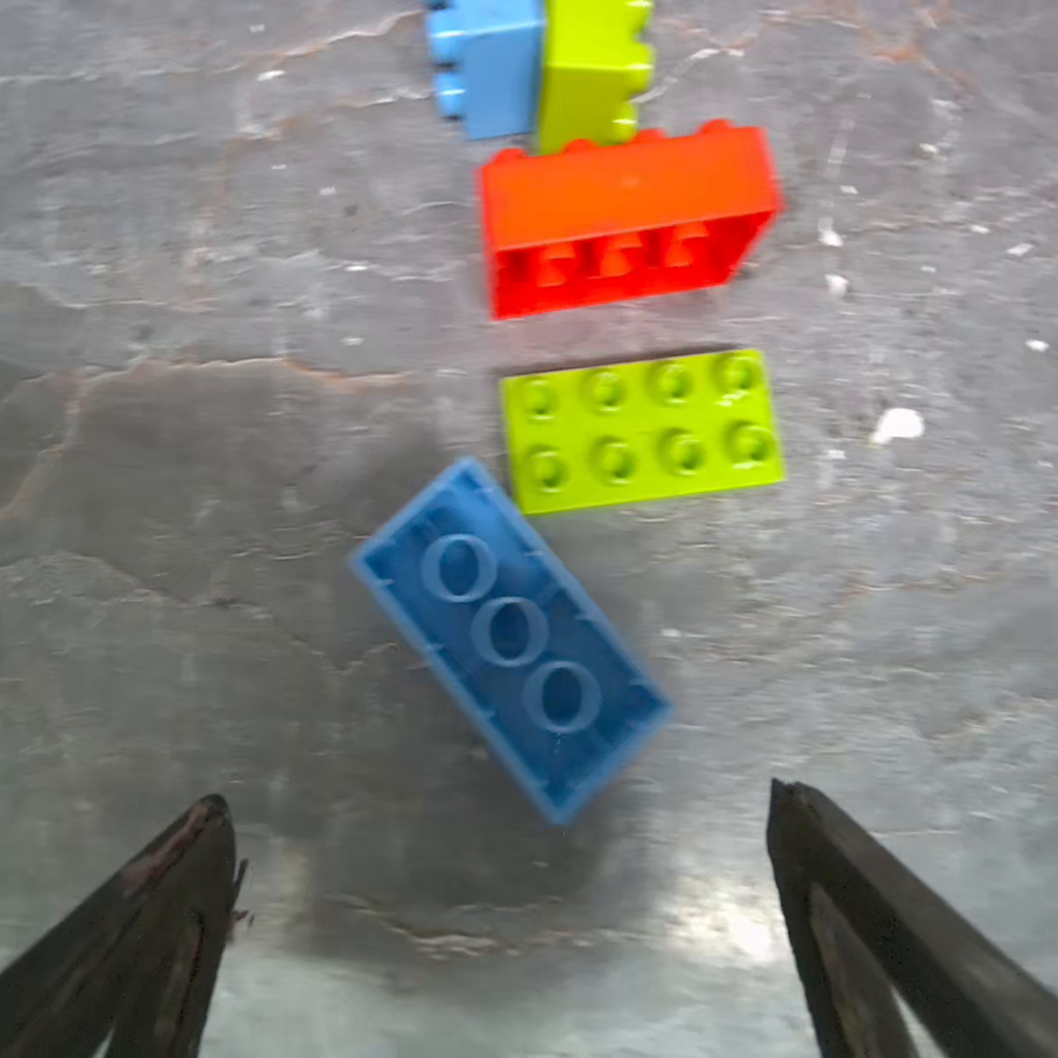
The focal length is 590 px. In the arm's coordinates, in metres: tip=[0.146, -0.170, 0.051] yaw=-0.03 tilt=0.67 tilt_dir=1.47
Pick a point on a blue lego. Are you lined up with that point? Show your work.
Blue lego: pixel (517, 641)
Going straight down, the gripper lands at: (493, 776)
Gap right in the picture ≈ 0.004 m
Gap up in the picture ≈ 0.029 m
Picture right, in the arm's axes = (cos(yaw), sin(yaw)) = (cos(-0.03), sin(-0.03)) = (1.000, -0.030)
Picture up, in the arm's axes = (-sin(yaw), cos(yaw)) = (0.030, 1.000)
Move = gap right * picture right + gap up * picture up = 0.004 * (1.000, -0.030) + 0.029 * (0.030, 1.000) = (0.005, 0.029) m
Target = tip + move = (0.146, -0.170) + (0.005, 0.029) = (0.151, -0.141) m
Length of the move = sqrt(0.005^2 + 0.029^2) = 0.029 m
Lined up (within 0.02 m)? 0.029 >= 0.02, so no
